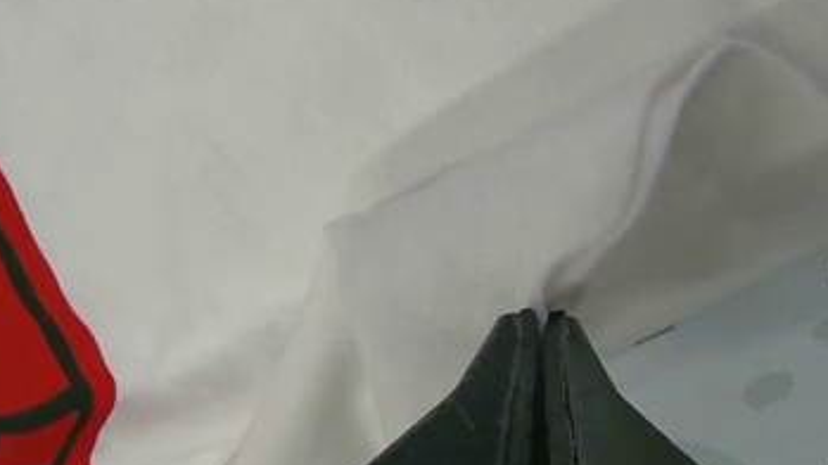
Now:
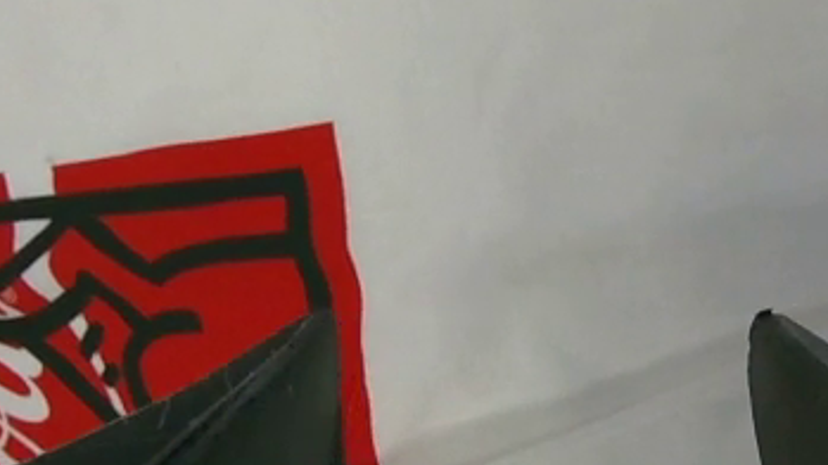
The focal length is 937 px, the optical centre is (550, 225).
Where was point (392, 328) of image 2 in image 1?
out of view
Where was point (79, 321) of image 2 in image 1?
out of view
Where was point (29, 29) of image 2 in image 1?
out of view
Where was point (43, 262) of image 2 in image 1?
out of view
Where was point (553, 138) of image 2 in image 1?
out of view
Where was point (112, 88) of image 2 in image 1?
out of view
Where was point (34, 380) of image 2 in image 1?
out of view
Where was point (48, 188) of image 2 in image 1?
out of view
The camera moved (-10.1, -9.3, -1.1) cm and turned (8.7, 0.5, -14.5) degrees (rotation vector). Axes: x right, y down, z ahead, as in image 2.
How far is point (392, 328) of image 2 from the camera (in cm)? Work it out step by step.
Same point in image 1: out of view, so can't triangulate
Depth ≈ 24.4 cm
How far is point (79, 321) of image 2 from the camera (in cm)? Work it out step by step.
Same point in image 1: out of view, so can't triangulate
Depth ≈ 28.1 cm
